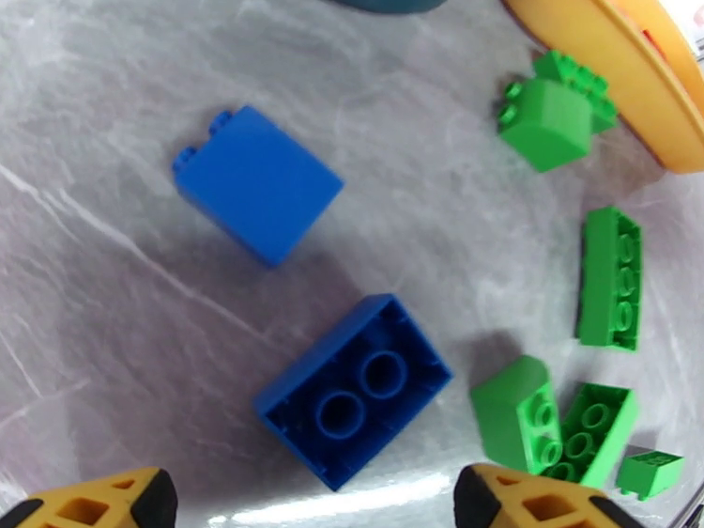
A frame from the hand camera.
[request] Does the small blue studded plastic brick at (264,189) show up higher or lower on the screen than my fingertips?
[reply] The small blue studded plastic brick at (264,189) is higher in the image.
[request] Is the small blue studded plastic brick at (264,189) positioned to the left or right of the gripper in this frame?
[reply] With the gripper as reference, the small blue studded plastic brick at (264,189) sits to the left.
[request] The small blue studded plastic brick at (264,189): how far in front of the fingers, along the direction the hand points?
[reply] The fingertips would draw even with the small blue studded plastic brick at (264,189) after a forward move of 48mm.
